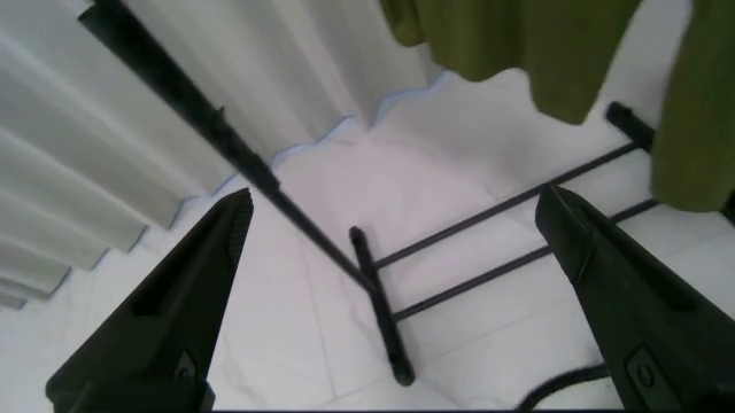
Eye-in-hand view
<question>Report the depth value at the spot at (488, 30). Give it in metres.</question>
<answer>Looks like 0.463 metres.</answer>
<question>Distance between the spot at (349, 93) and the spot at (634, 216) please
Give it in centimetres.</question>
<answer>77.3 centimetres</answer>
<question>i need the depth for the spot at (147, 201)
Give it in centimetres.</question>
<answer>About 118.1 centimetres.</answer>
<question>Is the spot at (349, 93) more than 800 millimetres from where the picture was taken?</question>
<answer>yes</answer>
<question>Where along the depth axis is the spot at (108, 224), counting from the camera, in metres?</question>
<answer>Around 1.193 metres.</answer>
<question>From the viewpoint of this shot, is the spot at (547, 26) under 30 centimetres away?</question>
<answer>no</answer>
